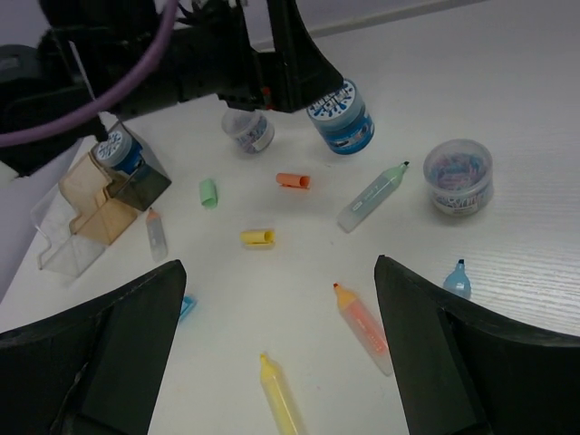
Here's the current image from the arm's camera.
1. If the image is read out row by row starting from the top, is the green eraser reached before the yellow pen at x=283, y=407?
Yes.
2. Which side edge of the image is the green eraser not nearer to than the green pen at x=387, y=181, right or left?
Right.
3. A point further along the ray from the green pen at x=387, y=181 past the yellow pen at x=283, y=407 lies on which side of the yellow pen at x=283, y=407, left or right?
Left.
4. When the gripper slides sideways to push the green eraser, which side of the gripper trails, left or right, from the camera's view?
Right.
